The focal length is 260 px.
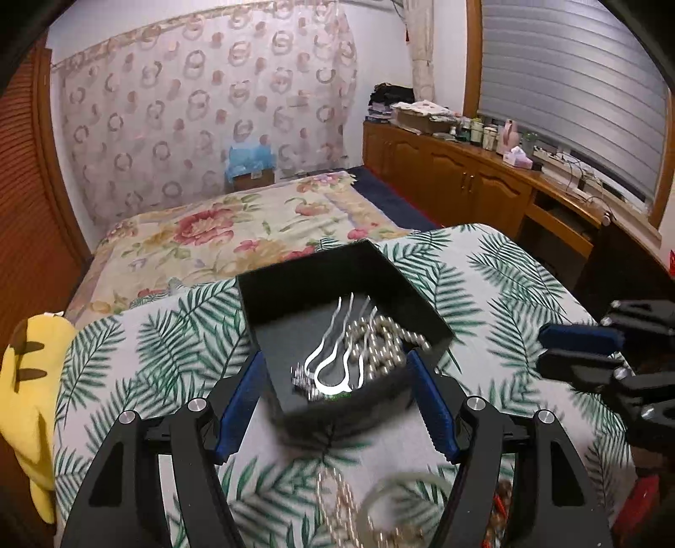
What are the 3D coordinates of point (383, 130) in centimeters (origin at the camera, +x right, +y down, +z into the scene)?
(36.1, -121.3, 172.1)

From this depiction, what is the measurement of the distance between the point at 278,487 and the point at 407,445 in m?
0.096

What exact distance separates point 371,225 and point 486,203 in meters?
0.747

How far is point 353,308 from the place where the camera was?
25.0cm

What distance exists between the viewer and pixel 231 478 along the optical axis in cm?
13.5

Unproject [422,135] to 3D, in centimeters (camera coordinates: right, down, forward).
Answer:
(55.3, -98.0, 140.8)

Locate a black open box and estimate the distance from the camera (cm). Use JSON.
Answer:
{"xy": [270, 295], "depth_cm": 22.5}

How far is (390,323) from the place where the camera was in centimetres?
22.5

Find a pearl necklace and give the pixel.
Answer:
(380, 342)

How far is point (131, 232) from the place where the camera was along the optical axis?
0.890m

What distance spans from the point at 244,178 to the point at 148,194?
2.569ft

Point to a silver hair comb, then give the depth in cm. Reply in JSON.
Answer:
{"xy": [333, 358], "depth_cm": 20.8}

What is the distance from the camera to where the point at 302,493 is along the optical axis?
13.2 centimetres

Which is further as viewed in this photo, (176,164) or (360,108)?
(360,108)

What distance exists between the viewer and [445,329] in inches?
6.69

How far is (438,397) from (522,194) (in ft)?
4.329

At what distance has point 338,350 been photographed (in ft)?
0.700

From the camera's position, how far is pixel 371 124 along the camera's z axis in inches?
71.82

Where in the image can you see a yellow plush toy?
[30,380]

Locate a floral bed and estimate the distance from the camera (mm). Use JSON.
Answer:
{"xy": [236, 228], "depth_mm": 945}

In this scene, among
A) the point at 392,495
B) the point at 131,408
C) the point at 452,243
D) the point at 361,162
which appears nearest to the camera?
the point at 392,495

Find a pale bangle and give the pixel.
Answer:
(405, 489)
